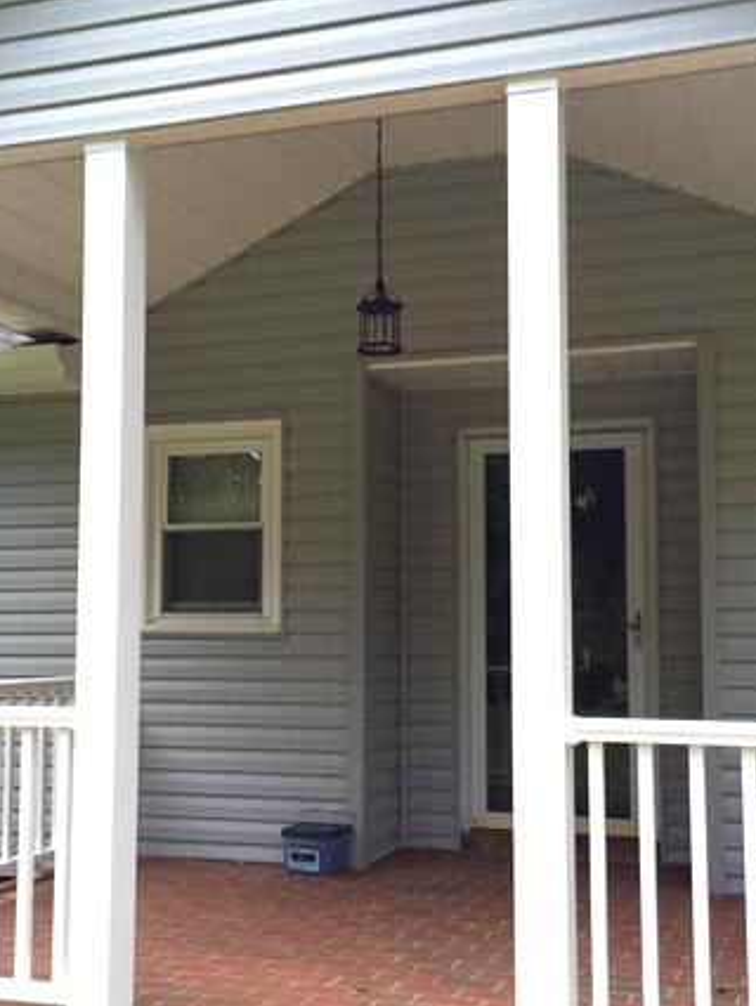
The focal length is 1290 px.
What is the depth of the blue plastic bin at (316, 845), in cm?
582.0
